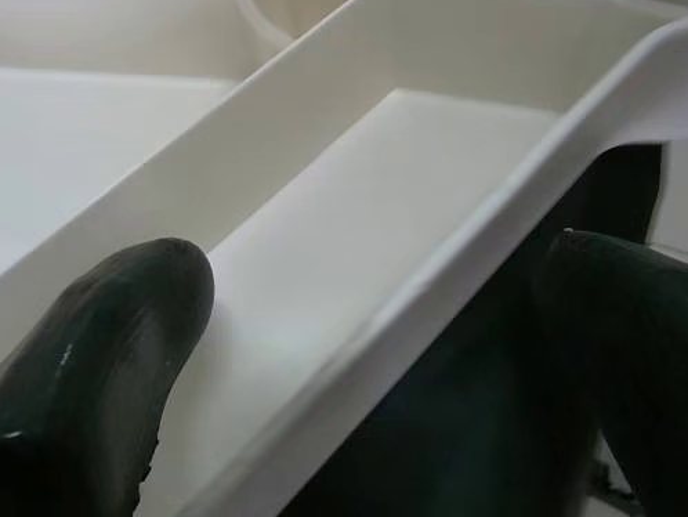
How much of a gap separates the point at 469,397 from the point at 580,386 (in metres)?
0.025

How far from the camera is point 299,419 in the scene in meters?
0.089

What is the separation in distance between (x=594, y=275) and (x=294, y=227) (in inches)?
2.63

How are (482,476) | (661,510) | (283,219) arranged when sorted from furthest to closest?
(283,219), (482,476), (661,510)

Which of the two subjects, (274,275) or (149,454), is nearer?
(149,454)

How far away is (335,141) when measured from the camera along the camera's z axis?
14.5cm

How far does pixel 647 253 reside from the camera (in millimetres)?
81

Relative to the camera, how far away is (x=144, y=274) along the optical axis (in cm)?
7.8

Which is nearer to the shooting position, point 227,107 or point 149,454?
point 149,454

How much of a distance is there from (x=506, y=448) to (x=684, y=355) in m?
0.042

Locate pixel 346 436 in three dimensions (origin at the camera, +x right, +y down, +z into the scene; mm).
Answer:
(0, 31, 100)

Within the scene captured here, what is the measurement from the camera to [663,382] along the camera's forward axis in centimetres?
6.8

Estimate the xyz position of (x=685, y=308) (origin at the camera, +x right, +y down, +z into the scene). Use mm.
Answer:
(41, 6, 69)

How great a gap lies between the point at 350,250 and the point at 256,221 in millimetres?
24

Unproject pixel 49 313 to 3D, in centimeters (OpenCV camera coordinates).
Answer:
(-3.6, 0.7, 6.8)

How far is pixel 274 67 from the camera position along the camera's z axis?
0.416ft

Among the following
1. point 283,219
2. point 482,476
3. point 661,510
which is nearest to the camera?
point 661,510

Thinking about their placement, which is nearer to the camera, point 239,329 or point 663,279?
point 663,279

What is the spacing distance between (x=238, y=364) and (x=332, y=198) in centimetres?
4.6

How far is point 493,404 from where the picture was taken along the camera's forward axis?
4.17 inches

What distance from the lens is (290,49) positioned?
13.1cm

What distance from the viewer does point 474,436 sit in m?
0.101

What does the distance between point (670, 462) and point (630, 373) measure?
0.011 metres
